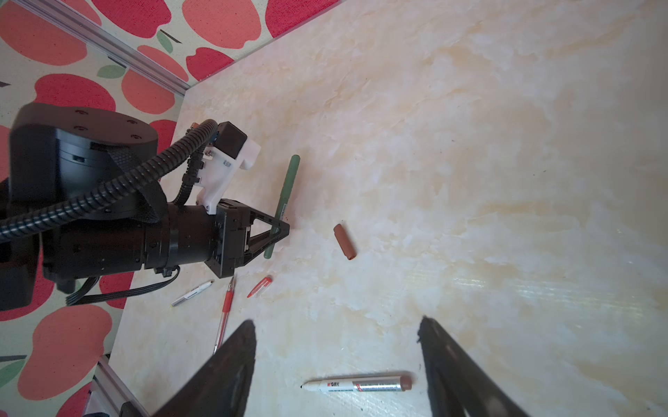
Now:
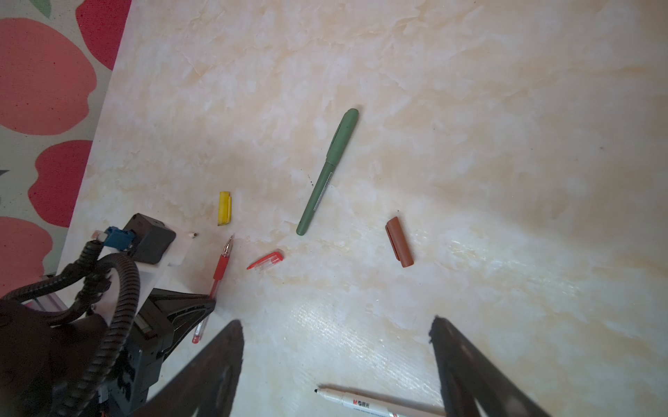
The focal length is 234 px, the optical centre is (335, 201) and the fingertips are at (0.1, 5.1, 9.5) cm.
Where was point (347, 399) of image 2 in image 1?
[323, 385]
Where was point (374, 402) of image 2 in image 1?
[343, 380]
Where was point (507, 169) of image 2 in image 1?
[402, 171]
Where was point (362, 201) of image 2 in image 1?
[319, 221]
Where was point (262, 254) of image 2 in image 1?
[258, 282]
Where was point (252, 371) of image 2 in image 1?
[256, 386]
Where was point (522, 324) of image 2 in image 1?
[434, 279]
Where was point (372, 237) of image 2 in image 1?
[328, 245]
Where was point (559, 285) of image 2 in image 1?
[450, 240]
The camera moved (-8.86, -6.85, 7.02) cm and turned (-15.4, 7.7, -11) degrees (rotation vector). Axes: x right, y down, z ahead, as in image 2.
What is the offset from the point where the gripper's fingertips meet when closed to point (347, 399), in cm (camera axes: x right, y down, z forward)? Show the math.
In image 1: (323, 385)
Lens distortion: small
Corrected for the turn = (323, 385) rotated by (15.4, -7.7, 11) degrees = (270, 295)
Shift in y = 295 - 399 = -104 px
Pixels from centre = 295 - 201 = 94 px
Depth = (focal length * move down - pixels from centre * move ahead) / shift = (234 * (-6.85) - 94 * 7.02) / (-104) = (-1602.9 - 659.88) / (-104) = -2262.78 / (-104) = 21.8 cm
Right of the camera: about 1.1 cm
Down from the camera: about 17.4 cm
Offset = (right, down, depth) - fingertips = (1.1, 17.4, 21.8) - (0.1, 5.1, 9.5) = (1.0, 12.3, 12.3) cm
Is that point where the fingertips would close? no
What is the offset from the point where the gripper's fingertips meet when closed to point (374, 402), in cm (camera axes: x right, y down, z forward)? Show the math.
In image 1: (343, 380)
Lens distortion: small
Corrected for the turn = (343, 380) rotated by (15.4, -7.7, 11) degrees = (288, 293)
Shift in y = 293 - 402 = -109 px
Pixels from centre = 293 - 201 = 92 px
Depth = (focal length * move down - pixels from centre * move ahead) / shift = (234 * (-6.85) - 92 * 7.02) / (-109) = (-1602.9 - 645.84) / (-109) = -2248.74 / (-109) = 20.6 cm
Right of the camera: about 3.5 cm
Down from the camera: about 16.6 cm
Offset = (right, down, depth) - fingertips = (3.5, 16.6, 20.6) - (0.1, 5.1, 9.5) = (3.4, 11.5, 11.1) cm
Is that point where the fingertips would close? no
